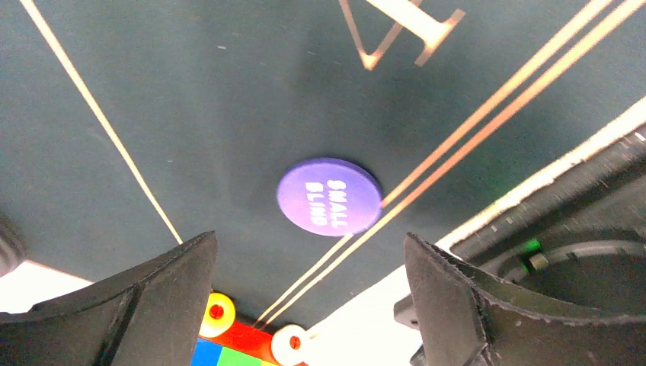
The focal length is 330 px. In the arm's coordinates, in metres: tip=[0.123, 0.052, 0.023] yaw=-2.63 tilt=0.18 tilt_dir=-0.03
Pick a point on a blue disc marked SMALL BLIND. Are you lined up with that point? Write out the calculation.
Blue disc marked SMALL BLIND: at (329, 196)
Where the gripper would land: (315, 217)
Gap right in the picture ≈ 0.007 m
Gap up in the picture ≈ 0.016 m
Picture right, in the arm's axes = (cos(yaw), sin(yaw)) = (cos(-2.63), sin(-2.63)) = (-0.872, -0.490)
Picture up, in the arm's axes = (-sin(yaw), cos(yaw)) = (0.490, -0.872)
Move = gap right × picture right + gap up × picture up = 0.007 × (-0.872, -0.490) + 0.016 × (0.490, -0.872) = (0.002, -0.017) m
Target = tip + move = (0.123, 0.052) + (0.002, -0.017) = (0.125, 0.035) m
Length of the move = √(0.002² + (-0.017)²) = 0.017 m
Lined up (within 0.02 m)? 0.017 < 0.02, so yes
